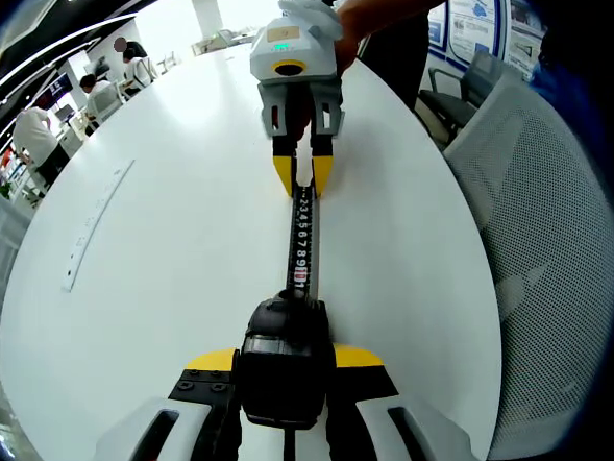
Not the pixel distance, the real one: how far is the point at (403,296) from the point at (460,257)? (Unit: cm) 8.3 centimeters
Tell me how far into the scene the point at (417,270) sits, measured from the camera. (Unit: cm) 18.9 centimeters
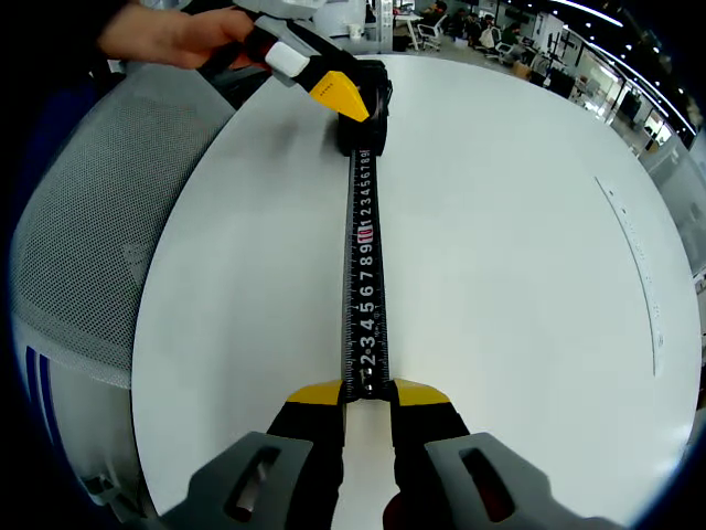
Not the pixel distance, the real one: how far is the point at (480,219) from the point at (317,273)? (Unit: cm) 13.5 centimeters
Tell me how far into the scene the point at (204,173) sits, measured from the camera. (Unit: cm) 22.1 centimeters
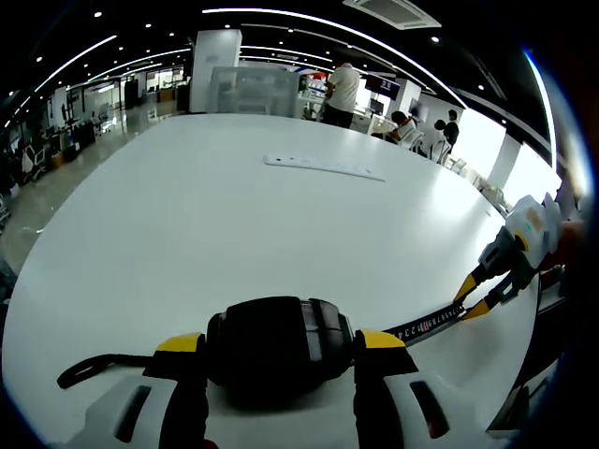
Not the pixel distance, the real one: how far is the point at (439,304) from the point at (442,255)? (Unit: cm) 10.8 centimeters
Tell me how far into the scene the point at (207,116) sits, measured from the camera. (Unit: cm) 62.4 centimeters
